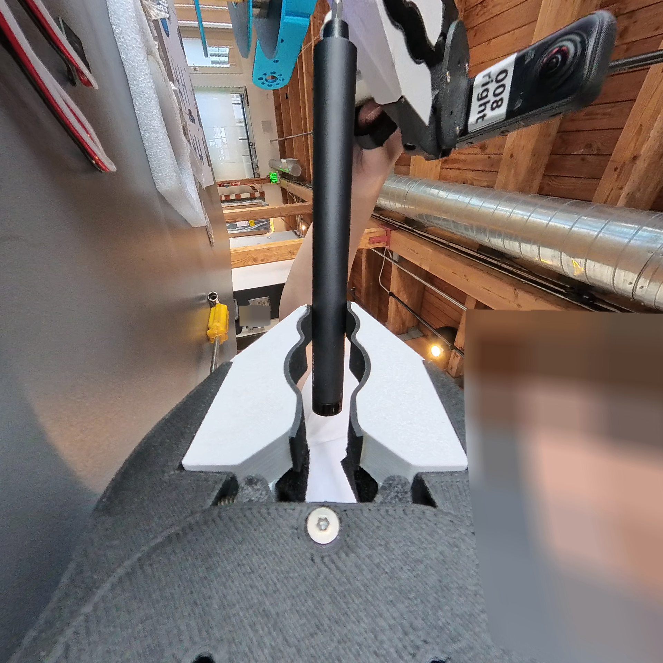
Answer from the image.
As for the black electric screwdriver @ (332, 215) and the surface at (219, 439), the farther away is the black electric screwdriver @ (332, 215).
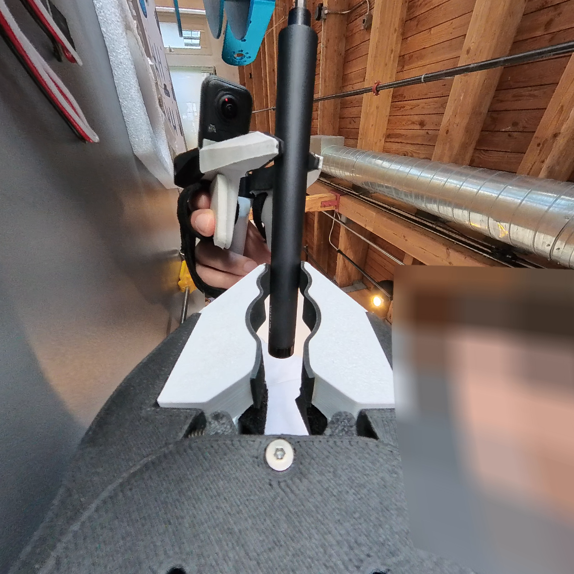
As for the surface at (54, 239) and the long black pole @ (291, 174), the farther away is the long black pole @ (291, 174).
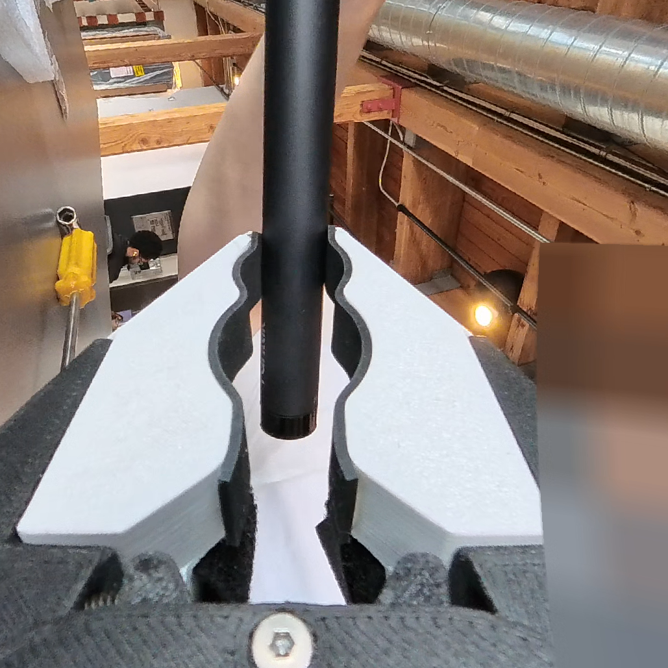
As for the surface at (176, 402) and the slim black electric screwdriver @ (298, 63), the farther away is the slim black electric screwdriver @ (298, 63).
